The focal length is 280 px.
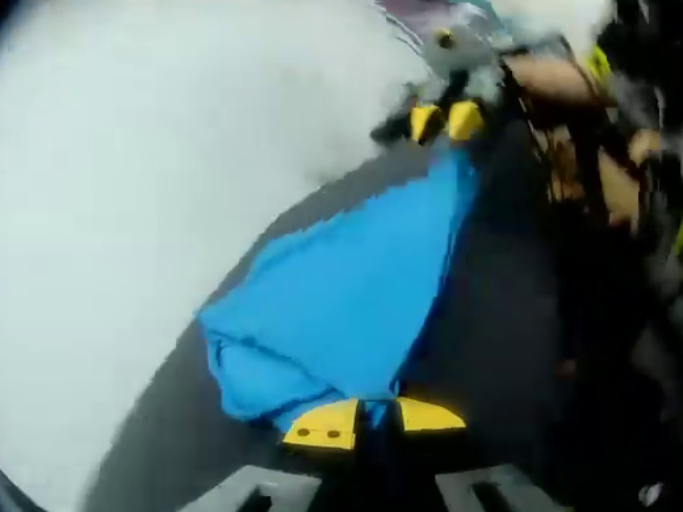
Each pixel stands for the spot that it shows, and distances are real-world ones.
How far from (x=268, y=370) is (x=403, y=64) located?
7.034 ft

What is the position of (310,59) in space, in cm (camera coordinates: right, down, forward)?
(-17.2, -93.1, 107.7)

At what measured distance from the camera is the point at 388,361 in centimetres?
12.6

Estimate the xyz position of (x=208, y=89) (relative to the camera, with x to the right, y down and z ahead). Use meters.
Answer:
(-0.452, -0.550, 0.723)

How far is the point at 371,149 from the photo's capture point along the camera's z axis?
1.27m

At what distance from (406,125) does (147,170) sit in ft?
3.61

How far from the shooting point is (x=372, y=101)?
1.35 metres

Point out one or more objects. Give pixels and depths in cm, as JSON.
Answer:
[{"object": "dark grey desk", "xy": [497, 341], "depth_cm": 11.3}]

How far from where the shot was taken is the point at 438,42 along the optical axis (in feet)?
0.75

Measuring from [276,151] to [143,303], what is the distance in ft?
2.08

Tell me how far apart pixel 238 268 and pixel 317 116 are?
75.2 centimetres

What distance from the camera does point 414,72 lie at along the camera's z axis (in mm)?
1678

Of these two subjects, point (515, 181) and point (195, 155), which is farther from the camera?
point (195, 155)

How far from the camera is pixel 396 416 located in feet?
0.28

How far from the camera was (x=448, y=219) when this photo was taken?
0.628 feet

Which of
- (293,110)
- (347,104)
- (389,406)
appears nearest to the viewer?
(389,406)

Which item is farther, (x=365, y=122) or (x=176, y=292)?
(x=365, y=122)

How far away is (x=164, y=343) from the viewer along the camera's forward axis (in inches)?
21.56
